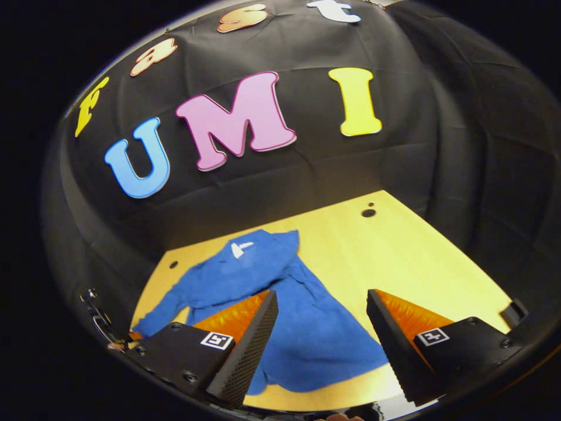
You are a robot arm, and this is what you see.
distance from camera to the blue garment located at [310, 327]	12 inches
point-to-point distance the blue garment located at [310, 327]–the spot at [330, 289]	5 inches
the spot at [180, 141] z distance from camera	21 inches
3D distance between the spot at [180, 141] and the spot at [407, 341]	29 inches
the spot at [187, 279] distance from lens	22 inches
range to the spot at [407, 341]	2 inches
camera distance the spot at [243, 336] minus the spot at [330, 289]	-12 inches
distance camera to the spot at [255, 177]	26 inches
